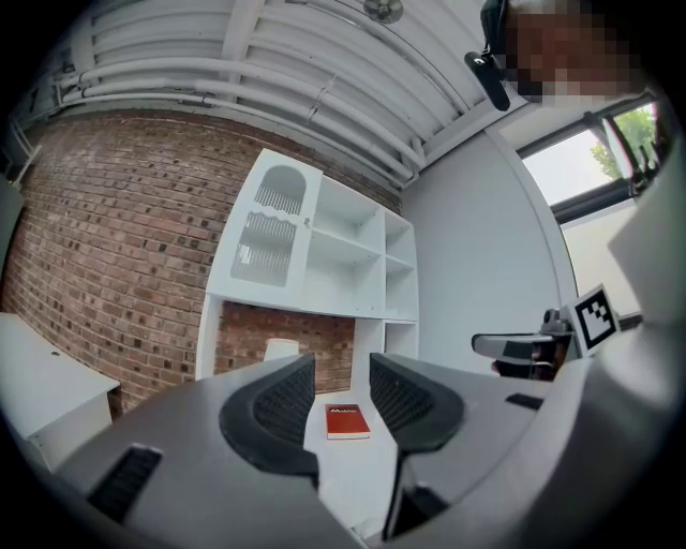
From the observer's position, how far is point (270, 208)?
552mm

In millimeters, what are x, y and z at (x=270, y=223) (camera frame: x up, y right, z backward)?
(180, -258, -542)

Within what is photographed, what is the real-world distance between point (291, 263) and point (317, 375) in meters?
0.67

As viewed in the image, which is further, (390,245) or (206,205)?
(390,245)

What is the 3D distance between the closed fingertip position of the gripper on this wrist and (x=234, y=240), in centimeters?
53.0

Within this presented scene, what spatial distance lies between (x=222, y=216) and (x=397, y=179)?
1479 mm

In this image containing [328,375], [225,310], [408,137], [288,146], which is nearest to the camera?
[225,310]

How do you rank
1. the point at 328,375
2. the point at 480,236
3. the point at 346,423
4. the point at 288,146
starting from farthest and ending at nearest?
the point at 288,146 → the point at 480,236 → the point at 328,375 → the point at 346,423

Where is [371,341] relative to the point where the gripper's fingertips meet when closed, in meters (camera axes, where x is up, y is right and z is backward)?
(-0.288, 0.137, -0.659)

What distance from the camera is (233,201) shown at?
2.538ft

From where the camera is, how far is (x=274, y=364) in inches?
3.59

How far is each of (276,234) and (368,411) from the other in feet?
2.95

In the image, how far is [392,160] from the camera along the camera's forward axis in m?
1.19

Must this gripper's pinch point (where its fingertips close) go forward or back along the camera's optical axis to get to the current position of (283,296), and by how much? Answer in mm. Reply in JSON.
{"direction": "forward", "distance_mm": 401}

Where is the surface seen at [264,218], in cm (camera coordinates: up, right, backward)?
(19.9, -28.1, -53.3)

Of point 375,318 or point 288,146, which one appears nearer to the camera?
point 375,318

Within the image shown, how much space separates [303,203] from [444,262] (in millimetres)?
1131

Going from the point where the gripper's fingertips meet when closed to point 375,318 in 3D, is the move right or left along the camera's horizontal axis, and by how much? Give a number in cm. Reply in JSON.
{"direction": "right", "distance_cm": 15.6}

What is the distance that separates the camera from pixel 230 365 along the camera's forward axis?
0.61m

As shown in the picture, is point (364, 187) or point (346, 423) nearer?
point (346, 423)

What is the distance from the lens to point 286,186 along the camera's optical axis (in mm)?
605

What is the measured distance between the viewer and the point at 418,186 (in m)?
1.51

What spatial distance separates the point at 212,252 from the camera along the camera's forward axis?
0.68m

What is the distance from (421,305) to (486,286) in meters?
0.51

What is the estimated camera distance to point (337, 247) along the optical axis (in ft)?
2.58

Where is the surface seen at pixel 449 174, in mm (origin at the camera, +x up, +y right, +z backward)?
(938, 1011, -1225)

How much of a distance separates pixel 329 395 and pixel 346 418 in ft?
0.61
